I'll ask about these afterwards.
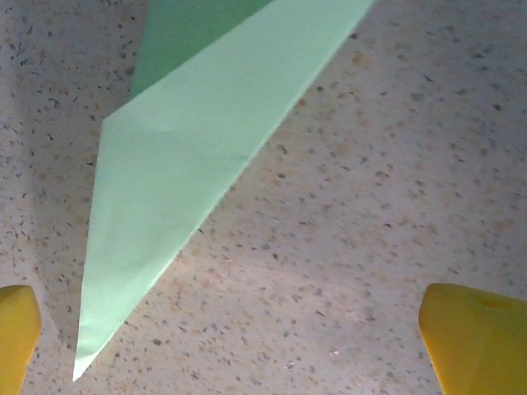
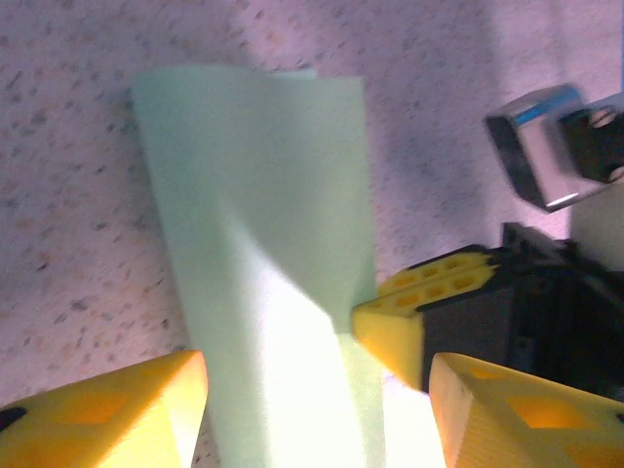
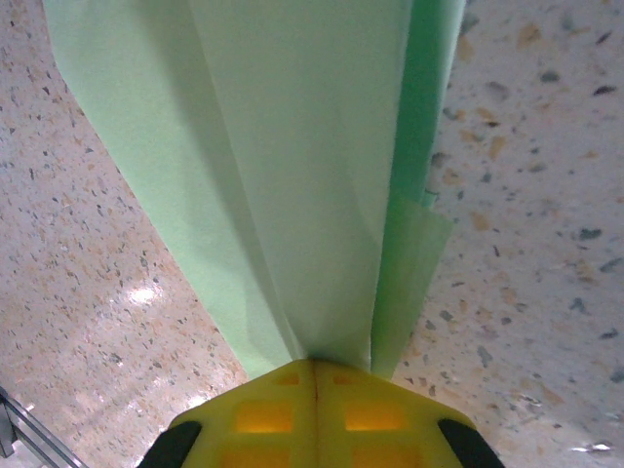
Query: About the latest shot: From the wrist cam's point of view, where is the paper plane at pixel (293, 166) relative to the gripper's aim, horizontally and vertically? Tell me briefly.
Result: Just 0.2 inches left and 2.0 inches up.
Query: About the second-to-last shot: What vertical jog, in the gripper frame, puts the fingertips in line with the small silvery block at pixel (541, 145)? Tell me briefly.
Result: Move 1.6 inches up.
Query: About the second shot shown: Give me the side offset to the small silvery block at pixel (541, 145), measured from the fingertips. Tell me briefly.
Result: Best guess: 3.1 inches right.
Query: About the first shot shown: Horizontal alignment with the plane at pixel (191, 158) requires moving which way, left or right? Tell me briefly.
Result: Pretty sure it's left.
